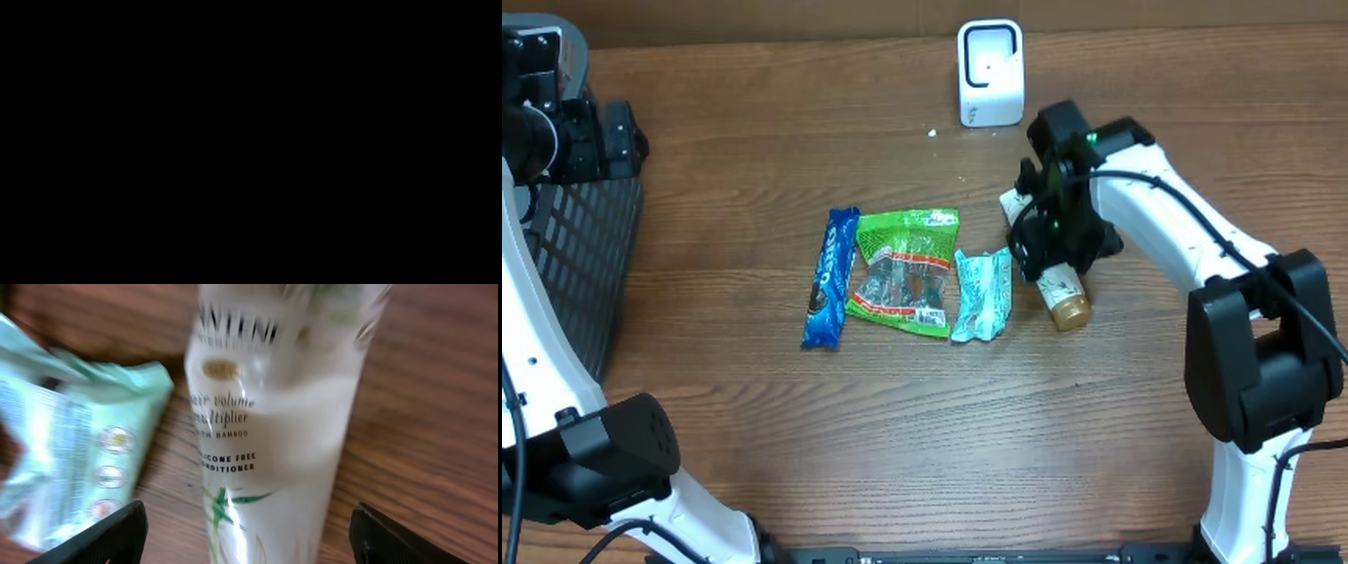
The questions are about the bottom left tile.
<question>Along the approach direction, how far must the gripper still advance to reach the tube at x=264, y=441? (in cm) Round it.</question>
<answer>3 cm</answer>
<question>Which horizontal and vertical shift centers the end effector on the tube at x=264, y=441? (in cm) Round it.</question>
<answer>1 cm to the right and 2 cm up</answer>
